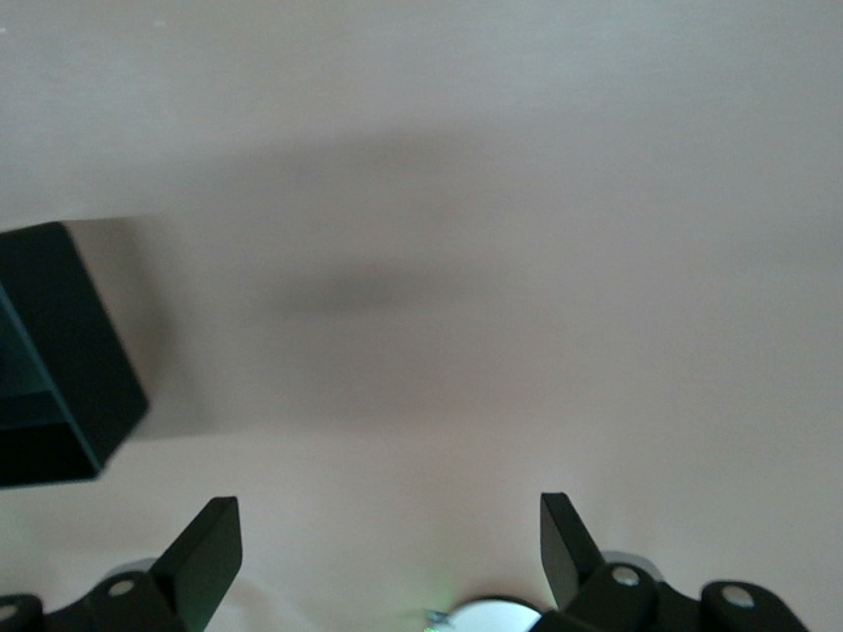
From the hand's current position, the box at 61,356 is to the left.
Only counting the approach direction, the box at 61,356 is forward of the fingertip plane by 0.289 m.
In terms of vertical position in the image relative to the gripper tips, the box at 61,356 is further up.
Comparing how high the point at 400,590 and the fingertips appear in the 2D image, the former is lower.
